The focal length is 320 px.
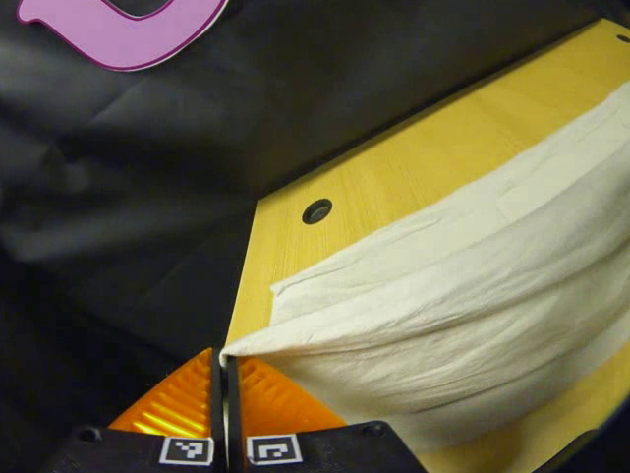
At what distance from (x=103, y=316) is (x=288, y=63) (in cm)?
67.0

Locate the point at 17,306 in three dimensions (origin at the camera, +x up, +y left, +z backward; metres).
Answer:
(-0.168, 0.531, -0.372)

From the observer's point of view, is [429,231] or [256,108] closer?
[429,231]

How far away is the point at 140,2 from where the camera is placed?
25.9 cm

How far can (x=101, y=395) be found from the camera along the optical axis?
0.44 metres

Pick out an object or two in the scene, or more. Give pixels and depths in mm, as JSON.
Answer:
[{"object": "black cloth wall", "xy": [72, 150], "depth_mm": 388}, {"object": "yellow wooden table", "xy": [386, 170], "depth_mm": 465}]

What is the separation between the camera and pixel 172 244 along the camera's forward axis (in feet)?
1.85

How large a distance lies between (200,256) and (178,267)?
0.186ft

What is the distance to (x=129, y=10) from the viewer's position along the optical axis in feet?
0.86

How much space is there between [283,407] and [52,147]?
0.55m

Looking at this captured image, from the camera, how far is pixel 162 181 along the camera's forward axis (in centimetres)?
49.5

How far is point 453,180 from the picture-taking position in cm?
37.1

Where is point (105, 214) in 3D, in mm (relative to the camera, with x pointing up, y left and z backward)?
(41, 379, -481)

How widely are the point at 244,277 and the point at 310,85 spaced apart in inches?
13.81

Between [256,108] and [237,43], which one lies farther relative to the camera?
[256,108]

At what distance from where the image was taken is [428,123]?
0.48m

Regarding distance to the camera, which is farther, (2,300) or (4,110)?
(2,300)

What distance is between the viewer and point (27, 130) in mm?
325
